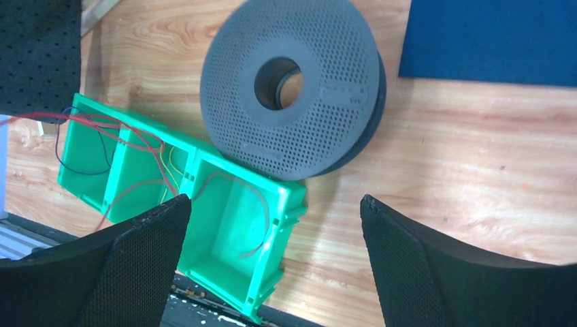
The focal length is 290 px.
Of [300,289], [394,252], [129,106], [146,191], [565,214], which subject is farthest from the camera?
[129,106]

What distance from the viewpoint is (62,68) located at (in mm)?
451

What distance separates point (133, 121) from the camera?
36.6 cm

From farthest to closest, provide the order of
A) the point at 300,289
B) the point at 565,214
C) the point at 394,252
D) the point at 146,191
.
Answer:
the point at 146,191 → the point at 300,289 → the point at 565,214 → the point at 394,252

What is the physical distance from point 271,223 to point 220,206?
12.6 cm

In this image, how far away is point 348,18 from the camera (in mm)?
266

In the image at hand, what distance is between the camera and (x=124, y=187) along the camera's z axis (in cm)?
39.4

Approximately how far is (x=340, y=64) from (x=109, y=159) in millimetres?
416

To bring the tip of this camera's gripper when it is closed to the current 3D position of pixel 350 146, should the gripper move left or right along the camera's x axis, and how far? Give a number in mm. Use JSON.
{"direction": "right", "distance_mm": 65}

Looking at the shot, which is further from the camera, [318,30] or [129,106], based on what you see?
[129,106]

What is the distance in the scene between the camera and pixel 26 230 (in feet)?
2.082

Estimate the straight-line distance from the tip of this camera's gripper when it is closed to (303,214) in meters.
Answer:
0.200

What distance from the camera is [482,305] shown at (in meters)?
0.057

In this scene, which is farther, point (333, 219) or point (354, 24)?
point (333, 219)

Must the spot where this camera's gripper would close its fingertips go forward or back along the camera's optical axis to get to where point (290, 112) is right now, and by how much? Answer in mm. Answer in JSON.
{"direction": "forward", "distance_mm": 141}

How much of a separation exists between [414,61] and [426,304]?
28.0 centimetres

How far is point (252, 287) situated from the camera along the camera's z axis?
297mm

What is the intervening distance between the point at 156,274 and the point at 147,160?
1.101 feet

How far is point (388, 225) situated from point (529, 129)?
248 mm

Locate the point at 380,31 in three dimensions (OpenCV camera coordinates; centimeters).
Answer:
(10.4, -14.2, 31.7)

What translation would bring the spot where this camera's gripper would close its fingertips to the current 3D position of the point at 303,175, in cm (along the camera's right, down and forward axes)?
(2.3, -0.6, 13.7)

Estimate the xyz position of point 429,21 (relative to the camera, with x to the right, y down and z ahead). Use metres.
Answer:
(0.145, -0.142, 0.293)

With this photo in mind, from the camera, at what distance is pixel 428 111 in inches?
11.77

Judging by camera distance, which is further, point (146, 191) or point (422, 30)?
point (146, 191)

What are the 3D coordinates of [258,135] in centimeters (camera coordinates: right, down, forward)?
(-2.9, -2.8, 30.6)

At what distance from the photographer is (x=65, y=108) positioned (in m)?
0.464

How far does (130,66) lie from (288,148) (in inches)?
14.01
